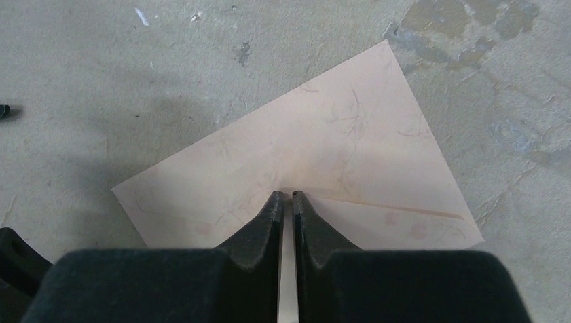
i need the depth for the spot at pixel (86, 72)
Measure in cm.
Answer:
15.1 centimeters
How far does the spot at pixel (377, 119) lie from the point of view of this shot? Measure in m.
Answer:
0.146 meters
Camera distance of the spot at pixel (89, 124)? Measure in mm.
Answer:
155 millimeters
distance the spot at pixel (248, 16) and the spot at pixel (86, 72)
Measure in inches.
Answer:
3.5 inches
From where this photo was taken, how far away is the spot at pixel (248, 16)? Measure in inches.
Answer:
5.6 inches
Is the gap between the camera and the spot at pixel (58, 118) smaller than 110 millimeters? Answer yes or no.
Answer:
No
